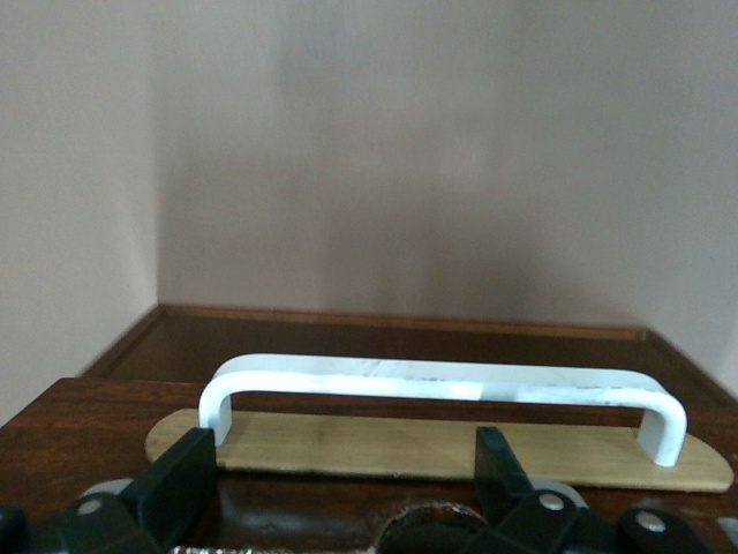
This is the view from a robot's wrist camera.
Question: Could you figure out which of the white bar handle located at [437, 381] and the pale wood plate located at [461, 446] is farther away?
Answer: Farther: the pale wood plate

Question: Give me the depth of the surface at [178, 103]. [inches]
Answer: Roughly 10.3 inches from the viewpoint.

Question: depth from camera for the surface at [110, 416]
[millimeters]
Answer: The camera is 181 millimeters from the surface at [110, 416].

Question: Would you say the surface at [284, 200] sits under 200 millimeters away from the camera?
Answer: no

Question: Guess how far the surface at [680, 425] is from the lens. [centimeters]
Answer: Close to 14.9 centimeters.

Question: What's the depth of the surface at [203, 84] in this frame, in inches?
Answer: 10.1 inches.

